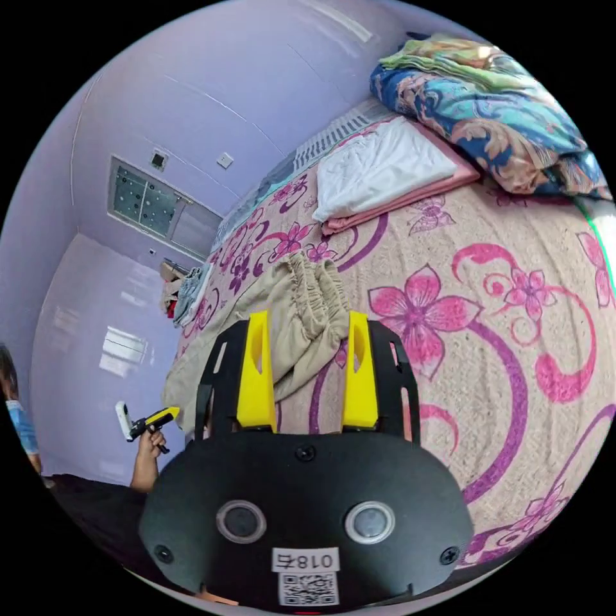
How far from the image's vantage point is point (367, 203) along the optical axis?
24.1 cm

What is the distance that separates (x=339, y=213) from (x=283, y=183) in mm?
583

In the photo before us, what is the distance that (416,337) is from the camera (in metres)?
0.163

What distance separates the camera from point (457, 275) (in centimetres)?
15.2

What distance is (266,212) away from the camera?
0.616 m

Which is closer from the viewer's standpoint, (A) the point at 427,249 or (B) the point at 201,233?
(A) the point at 427,249

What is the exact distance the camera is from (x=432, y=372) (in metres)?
0.141

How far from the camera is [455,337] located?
137 mm

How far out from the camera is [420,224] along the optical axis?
0.204 meters

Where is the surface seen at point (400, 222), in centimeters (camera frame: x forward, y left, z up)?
(22.8, -13.3, 13.6)

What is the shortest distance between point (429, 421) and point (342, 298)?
180mm

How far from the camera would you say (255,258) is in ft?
1.659

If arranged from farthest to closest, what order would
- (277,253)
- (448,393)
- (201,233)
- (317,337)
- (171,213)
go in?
(201,233), (171,213), (277,253), (317,337), (448,393)

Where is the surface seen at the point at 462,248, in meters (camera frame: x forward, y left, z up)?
(0.155, -0.174, 0.075)

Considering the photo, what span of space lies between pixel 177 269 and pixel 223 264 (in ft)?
5.767

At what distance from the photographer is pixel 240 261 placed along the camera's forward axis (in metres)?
0.598

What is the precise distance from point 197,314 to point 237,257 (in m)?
0.377

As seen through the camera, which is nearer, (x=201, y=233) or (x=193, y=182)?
(x=193, y=182)

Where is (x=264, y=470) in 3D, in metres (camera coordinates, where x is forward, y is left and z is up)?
(0.039, 0.013, -0.045)

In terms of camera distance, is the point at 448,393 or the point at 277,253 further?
the point at 277,253

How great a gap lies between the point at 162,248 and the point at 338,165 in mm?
2215

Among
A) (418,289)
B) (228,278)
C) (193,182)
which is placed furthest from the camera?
(193,182)

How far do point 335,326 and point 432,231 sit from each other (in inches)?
7.05
